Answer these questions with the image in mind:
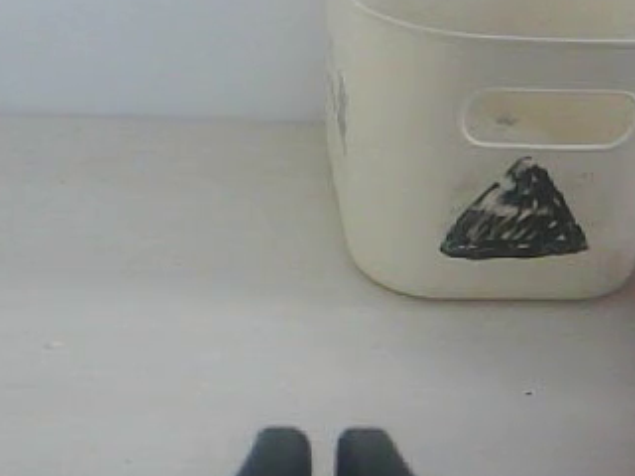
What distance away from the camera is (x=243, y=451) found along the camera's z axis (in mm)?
395

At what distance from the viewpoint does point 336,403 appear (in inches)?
16.70

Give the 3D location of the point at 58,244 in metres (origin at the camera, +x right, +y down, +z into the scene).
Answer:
(-0.139, 0.004, 0.529)

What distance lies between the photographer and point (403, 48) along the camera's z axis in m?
0.42

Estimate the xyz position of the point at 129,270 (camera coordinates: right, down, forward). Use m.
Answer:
(-0.098, 0.017, 0.511)

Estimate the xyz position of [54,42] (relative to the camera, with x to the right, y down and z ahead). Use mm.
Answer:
(-171, -127, 647)

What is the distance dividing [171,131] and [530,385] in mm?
330

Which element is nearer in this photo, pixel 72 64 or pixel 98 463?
pixel 98 463

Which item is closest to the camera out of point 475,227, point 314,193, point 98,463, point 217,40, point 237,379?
point 98,463

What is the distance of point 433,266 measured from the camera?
0.49 m

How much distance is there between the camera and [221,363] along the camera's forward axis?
44.4 cm

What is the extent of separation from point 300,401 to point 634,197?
0.19 meters

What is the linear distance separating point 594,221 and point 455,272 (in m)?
0.07

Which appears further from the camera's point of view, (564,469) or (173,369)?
(173,369)

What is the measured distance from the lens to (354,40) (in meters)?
0.45

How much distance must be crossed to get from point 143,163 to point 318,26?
0.487 feet

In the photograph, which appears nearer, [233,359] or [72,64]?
[233,359]

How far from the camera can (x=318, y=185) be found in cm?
60.9

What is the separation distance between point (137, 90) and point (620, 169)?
343 millimetres

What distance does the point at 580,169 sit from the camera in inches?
18.03

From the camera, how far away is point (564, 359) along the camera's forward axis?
46.0 cm

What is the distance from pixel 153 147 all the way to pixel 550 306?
283 millimetres

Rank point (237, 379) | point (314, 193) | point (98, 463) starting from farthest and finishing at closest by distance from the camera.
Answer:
point (314, 193), point (237, 379), point (98, 463)
